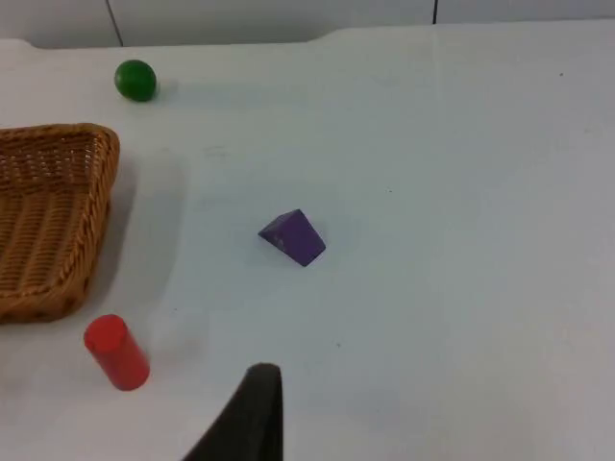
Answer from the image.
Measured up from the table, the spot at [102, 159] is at 0.06 m.
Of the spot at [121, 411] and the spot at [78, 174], the spot at [121, 411] is lower.
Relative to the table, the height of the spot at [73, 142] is 0.05 m.
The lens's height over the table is 0.39 m.
